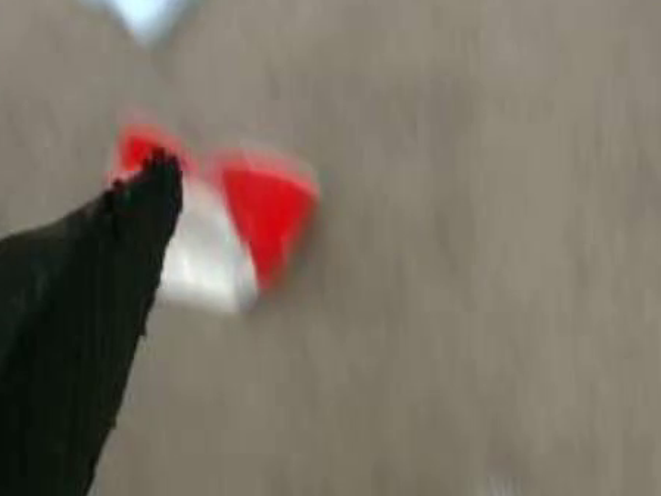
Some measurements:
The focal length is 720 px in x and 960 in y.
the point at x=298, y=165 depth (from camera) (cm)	61
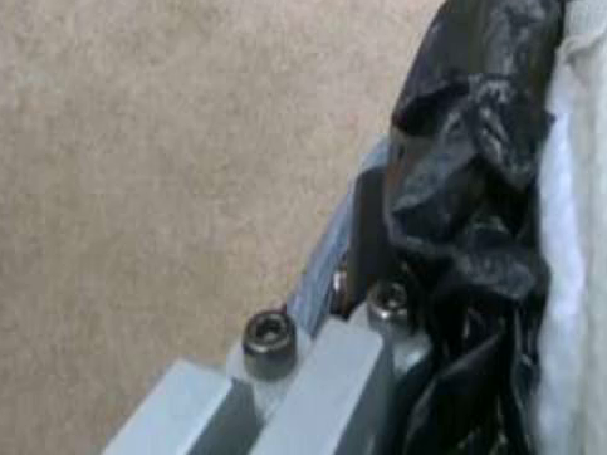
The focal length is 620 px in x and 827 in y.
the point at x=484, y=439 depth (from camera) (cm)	9
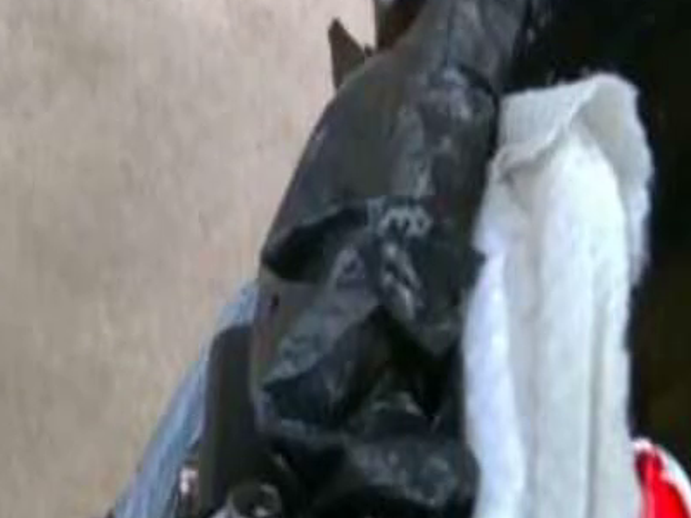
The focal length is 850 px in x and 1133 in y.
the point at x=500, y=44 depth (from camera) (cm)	11
